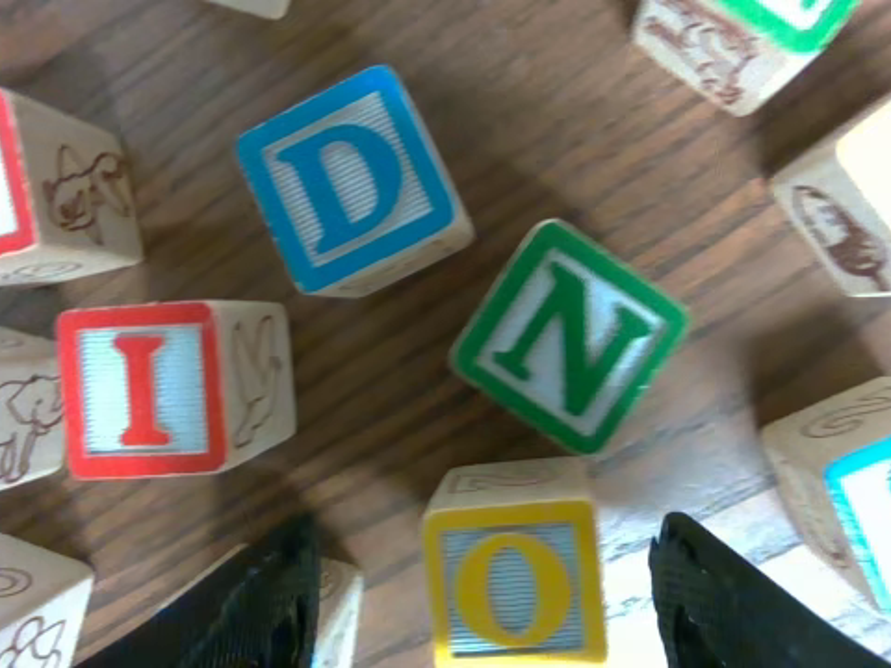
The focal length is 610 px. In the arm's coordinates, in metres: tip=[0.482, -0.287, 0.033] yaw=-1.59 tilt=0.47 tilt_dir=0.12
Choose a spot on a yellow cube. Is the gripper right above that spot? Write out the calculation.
Yellow cube: at (511, 559)
Going straight down, the gripper lands at: (477, 539)
Offset right in the picture ≈ 0.006 m
Offset up in the picture ≈ -0.003 m
Picture right, in the arm's axes = (cos(yaw), sin(yaw)) = (cos(-1.59), sin(-1.59)) = (-0.019, -1.000)
Picture up, in the arm's axes = (-sin(yaw), cos(yaw)) = (1.000, -0.019)
Move = offset right * picture right + offset up * picture up = 0.006 * (-0.019, -1.000) + (-0.003) * (1.000, -0.019) = (-0.003, -0.006) m
Target = tip + move = (0.482, -0.287) + (-0.003, -0.006) = (0.479, -0.293) m
Distance to move = sqrt((-0.003)^2 + (-0.006)^2) = 0.007 m
Lined up (within 0.02 m)? 0.007 < 0.02, so yes
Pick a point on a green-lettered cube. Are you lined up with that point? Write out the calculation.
Green-lettered cube: at (574, 333)
Going straight down, the gripper lands at: (477, 539)
Offset right in the picture ≈ 0.015 m
Offset up in the picture ≈ 0.034 m
Picture right, in the arm's axes = (cos(yaw), sin(yaw)) = (cos(-1.59), sin(-1.59)) = (-0.019, -1.000)
Picture up, in the arm's axes = (-sin(yaw), cos(yaw)) = (1.000, -0.019)
Move = offset right * picture right + offset up * picture up = 0.015 * (-0.019, -1.000) + 0.034 * (1.000, -0.019) = (0.034, -0.016) m
Target = tip + move = (0.482, -0.287) + (0.034, -0.016) = (0.516, -0.303) m
Distance to move = sqrt(0.034^2 + (-0.016)^2) = 0.038 m
Lined up (within 0.02 m)? 0.038 >= 0.02, so no
